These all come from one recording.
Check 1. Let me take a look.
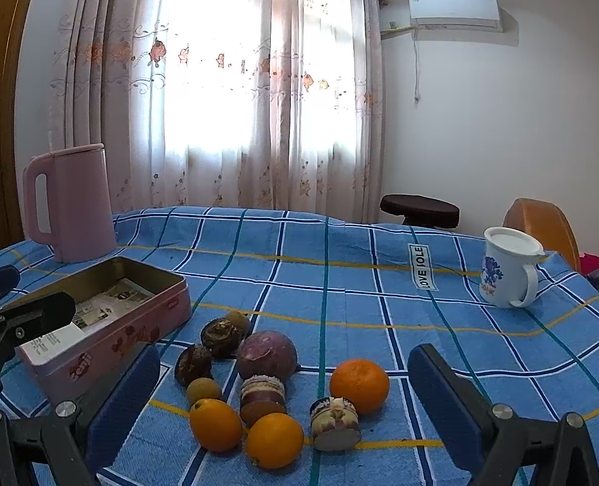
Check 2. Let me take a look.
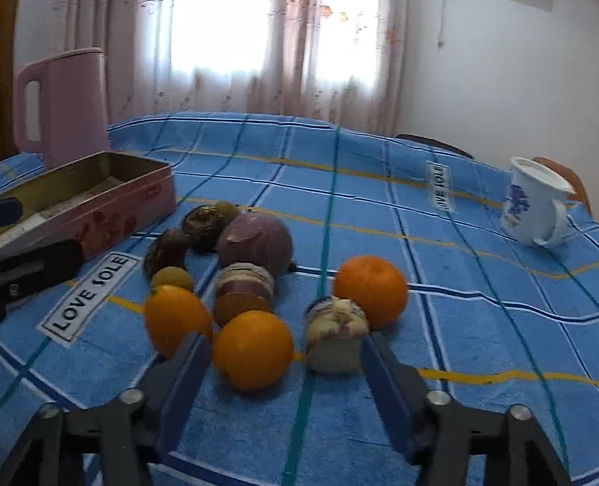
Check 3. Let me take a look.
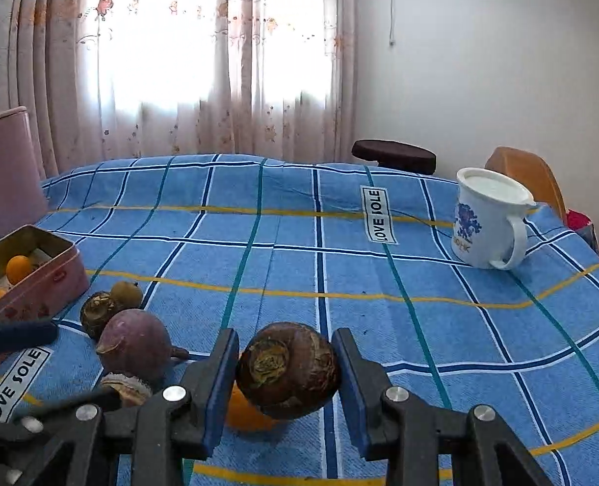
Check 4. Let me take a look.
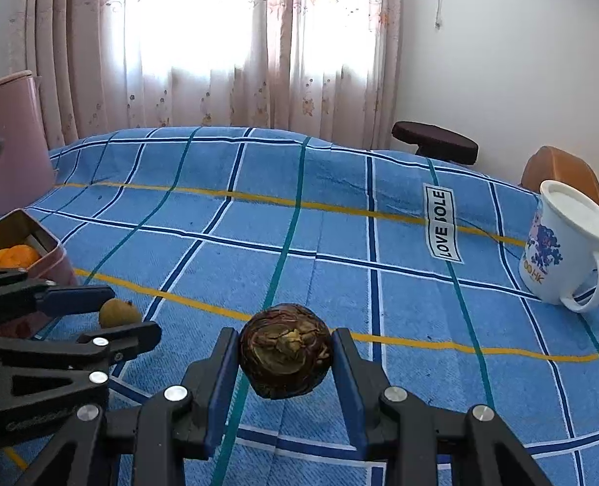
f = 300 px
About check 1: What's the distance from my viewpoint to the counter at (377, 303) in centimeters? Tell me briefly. Looks like 37.1 cm.
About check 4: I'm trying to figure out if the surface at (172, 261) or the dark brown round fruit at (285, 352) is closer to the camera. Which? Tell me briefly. It's the dark brown round fruit at (285, 352).
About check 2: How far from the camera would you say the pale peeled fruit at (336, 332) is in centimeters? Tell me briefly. Roughly 13.2 cm from the viewpoint.
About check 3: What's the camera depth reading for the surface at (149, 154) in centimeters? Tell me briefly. It's about 116.9 cm away.
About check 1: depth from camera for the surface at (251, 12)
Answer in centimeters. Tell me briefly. It's roughly 122.2 cm from the lens.
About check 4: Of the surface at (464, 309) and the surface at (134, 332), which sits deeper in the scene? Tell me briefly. Looks like the surface at (464, 309).
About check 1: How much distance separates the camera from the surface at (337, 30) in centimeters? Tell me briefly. It's 178.9 cm away.
